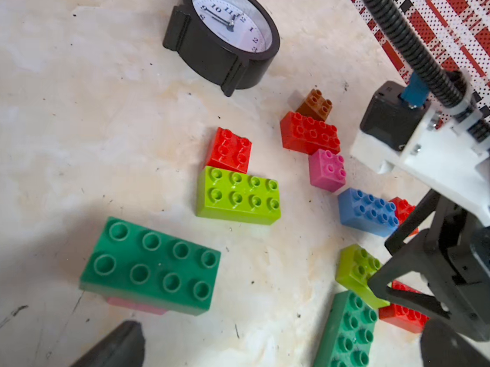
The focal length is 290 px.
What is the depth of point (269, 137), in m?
0.30
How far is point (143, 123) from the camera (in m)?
0.23
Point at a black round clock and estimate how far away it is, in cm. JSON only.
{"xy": [225, 57], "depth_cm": 26.7}
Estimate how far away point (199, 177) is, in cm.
23.1
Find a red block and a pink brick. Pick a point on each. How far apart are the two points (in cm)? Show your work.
Red block: pixel (309, 135), depth: about 29.9 cm
Pink brick: pixel (326, 169), depth: about 28.8 cm
Offset in the image plane: about 3.6 cm
Depth offset = 29.9 - 28.8 = 1.1 cm
Total distance = sqrt(offset in the image plane^2 + depth offset^2) = sqrt(3.6^2 + 1.1^2) = 3.8 cm
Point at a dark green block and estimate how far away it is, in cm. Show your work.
Location: (150, 267)
Edges: (93, 252), (213, 287)
Apparent span = sqrt((213 - 93)^2 + (287 - 252)^2) = 125 px
Actual span: about 6.1 cm
Depth = focal length * actual span / apparent span = 290 * 6.1 / 125 = 14.2 cm
